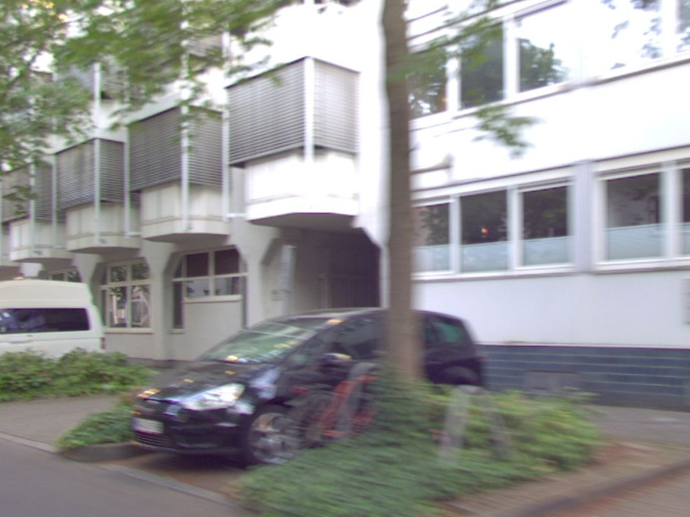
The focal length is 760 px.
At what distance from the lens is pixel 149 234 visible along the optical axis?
1973cm

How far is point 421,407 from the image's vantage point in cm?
630

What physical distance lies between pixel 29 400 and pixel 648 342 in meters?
11.3

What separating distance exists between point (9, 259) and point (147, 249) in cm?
769

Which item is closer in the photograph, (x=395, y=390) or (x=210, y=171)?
(x=395, y=390)

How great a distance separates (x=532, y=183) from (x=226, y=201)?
9.13 metres

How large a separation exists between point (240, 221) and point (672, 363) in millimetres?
11416

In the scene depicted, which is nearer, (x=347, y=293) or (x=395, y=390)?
(x=395, y=390)

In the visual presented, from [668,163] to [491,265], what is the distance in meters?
3.54

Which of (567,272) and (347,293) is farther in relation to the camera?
(347,293)

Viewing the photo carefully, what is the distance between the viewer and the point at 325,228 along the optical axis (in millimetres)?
17626

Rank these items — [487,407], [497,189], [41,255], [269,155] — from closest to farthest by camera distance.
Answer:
1. [487,407]
2. [497,189]
3. [269,155]
4. [41,255]

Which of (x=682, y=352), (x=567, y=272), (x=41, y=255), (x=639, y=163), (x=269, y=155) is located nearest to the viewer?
(x=682, y=352)

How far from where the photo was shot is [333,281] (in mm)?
18657

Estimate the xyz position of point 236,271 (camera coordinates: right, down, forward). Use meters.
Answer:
(-2.62, 0.32, 19.43)

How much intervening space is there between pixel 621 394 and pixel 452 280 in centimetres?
386

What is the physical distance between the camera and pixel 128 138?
67.4 ft

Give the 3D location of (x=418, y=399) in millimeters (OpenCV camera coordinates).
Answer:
(613, 1134, 6206)

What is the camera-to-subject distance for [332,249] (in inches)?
735

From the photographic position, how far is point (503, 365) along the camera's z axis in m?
12.4

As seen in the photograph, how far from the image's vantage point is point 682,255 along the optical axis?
10.3 meters

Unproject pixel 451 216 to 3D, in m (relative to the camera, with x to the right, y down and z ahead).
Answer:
(1.92, -0.73, 13.50)

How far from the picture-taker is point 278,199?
15.7 meters
